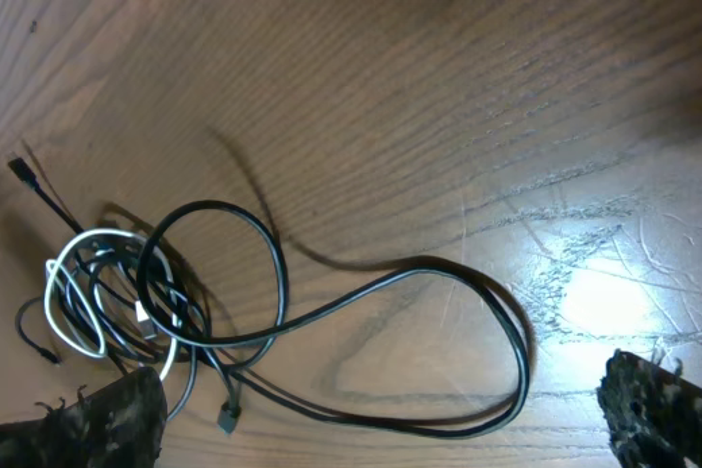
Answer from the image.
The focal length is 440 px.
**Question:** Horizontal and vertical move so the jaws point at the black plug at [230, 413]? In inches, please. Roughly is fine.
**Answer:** 4 inches left, 7 inches down

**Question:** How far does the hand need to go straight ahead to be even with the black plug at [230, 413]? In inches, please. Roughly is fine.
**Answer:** around 7 inches

